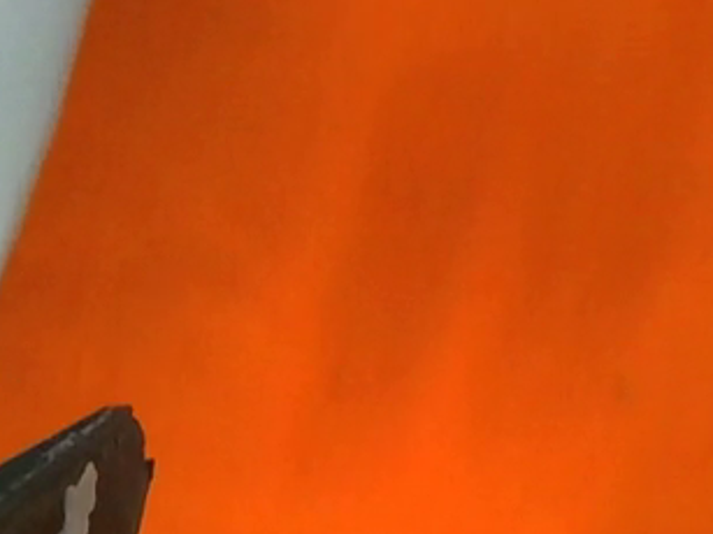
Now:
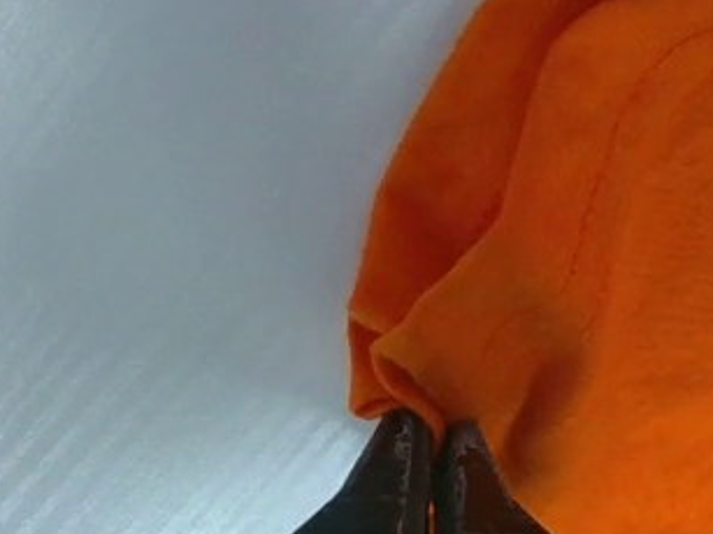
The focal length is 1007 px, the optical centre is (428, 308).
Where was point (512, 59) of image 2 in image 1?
out of view
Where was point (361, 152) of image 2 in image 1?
out of view
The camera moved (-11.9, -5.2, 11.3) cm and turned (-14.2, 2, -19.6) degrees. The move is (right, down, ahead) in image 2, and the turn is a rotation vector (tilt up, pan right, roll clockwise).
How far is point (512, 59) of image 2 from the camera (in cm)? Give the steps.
In image 1: out of view, so can't triangulate
Estimated depth ~ 12.5 cm
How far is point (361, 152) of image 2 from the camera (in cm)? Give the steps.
In image 1: out of view, so can't triangulate
Estimated depth ~ 12.8 cm
